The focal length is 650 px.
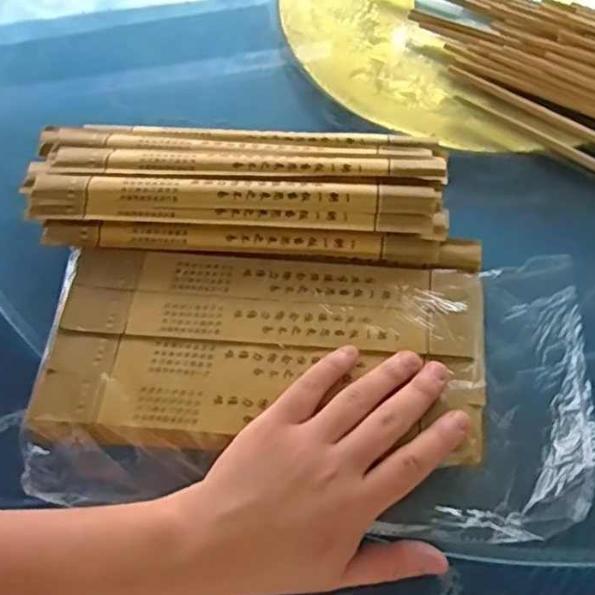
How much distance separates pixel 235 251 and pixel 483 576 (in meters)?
0.258

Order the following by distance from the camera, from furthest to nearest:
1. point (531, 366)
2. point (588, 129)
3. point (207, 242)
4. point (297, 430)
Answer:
point (588, 129) → point (207, 242) → point (531, 366) → point (297, 430)

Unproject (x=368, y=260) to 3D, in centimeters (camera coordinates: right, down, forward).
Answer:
(4.8, -2.5, 43.9)

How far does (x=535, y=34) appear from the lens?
532mm

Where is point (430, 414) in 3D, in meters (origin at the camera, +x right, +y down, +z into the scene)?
(0.078, 0.069, 0.380)

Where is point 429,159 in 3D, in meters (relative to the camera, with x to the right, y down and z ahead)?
(0.089, -0.093, 0.438)

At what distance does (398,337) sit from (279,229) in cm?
10.5

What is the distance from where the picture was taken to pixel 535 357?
1.324 ft

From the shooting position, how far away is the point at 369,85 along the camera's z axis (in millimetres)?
556

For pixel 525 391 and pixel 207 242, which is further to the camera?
pixel 207 242

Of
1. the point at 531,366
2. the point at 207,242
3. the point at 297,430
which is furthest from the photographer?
the point at 207,242

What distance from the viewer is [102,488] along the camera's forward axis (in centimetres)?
39.9

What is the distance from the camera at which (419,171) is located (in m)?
0.430

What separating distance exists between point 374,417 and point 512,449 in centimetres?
8.7

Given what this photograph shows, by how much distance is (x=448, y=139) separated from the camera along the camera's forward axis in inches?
20.30

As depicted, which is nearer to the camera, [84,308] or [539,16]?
[84,308]

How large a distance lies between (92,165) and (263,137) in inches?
4.76

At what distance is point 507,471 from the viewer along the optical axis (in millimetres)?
371

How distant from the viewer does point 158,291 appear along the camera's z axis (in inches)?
16.83

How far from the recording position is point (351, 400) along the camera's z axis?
37.0 centimetres

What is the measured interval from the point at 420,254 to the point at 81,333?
224 mm

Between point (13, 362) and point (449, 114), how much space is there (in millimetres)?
380

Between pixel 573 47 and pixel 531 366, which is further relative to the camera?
pixel 573 47
